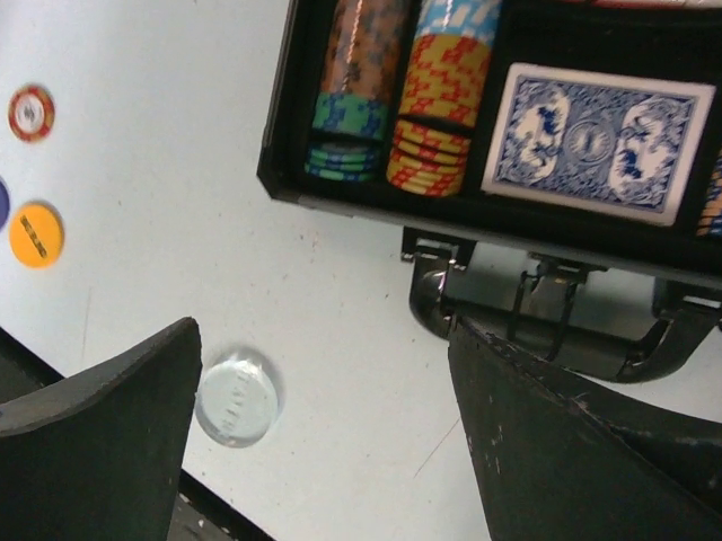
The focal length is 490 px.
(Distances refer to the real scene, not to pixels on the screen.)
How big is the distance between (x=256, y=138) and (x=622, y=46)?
204 mm

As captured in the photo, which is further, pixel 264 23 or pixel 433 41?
pixel 264 23

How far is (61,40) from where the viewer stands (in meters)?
0.329

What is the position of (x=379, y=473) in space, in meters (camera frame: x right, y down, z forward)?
(0.011, 0.127, 0.303)

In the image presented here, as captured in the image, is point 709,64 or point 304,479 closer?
point 709,64

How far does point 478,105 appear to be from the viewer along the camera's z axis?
0.248 m

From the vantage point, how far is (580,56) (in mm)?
247

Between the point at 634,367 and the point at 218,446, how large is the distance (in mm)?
256

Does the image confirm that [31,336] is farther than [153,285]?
Yes

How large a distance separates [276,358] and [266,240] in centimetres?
7.7

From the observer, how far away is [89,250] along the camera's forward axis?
0.335 meters

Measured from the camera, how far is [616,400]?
8.8cm

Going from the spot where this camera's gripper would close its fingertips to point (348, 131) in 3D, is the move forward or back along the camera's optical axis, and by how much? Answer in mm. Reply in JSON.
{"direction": "forward", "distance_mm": 99}

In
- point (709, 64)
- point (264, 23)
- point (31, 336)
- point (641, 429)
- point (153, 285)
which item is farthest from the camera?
point (31, 336)

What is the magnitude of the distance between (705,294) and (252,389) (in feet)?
0.818

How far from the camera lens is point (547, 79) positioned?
0.245 m

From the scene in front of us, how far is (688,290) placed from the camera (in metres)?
0.223

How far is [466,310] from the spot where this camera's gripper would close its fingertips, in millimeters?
136

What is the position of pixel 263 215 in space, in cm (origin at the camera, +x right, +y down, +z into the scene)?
(-6.3, -3.5, 30.7)

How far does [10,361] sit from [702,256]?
447 mm

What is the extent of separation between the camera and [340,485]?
0.309m

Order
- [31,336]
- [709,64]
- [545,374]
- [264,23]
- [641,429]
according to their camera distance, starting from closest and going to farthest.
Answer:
[641,429] < [545,374] < [709,64] < [264,23] < [31,336]

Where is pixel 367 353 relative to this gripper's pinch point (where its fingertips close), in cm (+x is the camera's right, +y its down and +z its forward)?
(1.5, 3.3, 15.1)

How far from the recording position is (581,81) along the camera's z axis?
0.243 metres

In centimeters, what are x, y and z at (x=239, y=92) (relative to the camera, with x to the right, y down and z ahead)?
(-7.8, -11.4, 30.5)

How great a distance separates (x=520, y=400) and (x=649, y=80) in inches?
8.21

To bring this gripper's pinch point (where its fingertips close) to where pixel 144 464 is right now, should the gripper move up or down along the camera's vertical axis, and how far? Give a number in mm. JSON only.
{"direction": "down", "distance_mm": 23}
